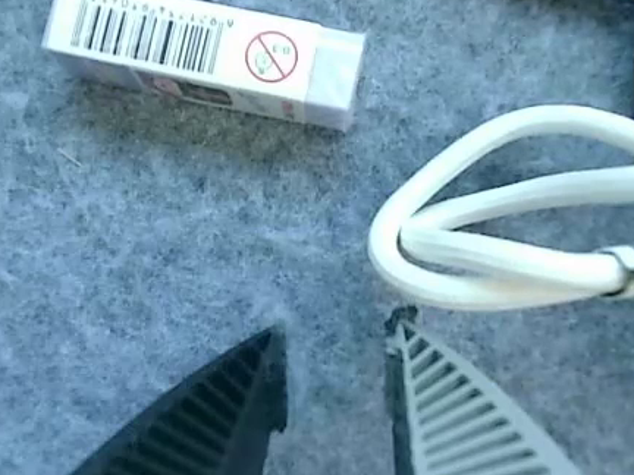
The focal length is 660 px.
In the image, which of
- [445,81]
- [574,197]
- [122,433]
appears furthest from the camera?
[445,81]

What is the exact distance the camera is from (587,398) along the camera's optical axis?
138 millimetres

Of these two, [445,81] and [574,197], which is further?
[445,81]

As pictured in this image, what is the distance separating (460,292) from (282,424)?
4.5 cm

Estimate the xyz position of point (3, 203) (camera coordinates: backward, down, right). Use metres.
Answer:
(-0.137, -0.007, -0.065)

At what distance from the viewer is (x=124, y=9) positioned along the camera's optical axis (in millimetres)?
125

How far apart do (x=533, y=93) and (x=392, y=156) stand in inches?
1.31

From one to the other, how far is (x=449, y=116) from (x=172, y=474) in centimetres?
9.1

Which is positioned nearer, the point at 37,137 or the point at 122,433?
the point at 122,433

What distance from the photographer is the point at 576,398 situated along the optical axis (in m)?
0.138

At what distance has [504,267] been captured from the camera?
114 millimetres

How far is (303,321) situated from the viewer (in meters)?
0.137

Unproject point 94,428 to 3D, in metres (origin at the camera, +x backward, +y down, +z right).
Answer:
(-0.134, 0.039, -0.045)

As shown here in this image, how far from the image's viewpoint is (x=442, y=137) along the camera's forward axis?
0.142 meters

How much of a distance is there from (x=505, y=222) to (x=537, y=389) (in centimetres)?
3.5

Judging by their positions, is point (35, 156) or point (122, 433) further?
point (35, 156)

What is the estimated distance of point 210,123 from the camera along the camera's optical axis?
0.140 m

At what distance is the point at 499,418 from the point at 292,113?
2.75 inches

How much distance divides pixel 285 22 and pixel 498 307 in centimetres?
6.5

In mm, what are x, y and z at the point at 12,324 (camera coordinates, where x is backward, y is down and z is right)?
(-135, 18, -62)

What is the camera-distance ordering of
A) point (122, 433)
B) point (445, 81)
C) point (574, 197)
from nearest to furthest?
point (122, 433), point (574, 197), point (445, 81)

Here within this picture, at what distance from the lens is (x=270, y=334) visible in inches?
5.20

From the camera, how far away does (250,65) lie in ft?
0.404
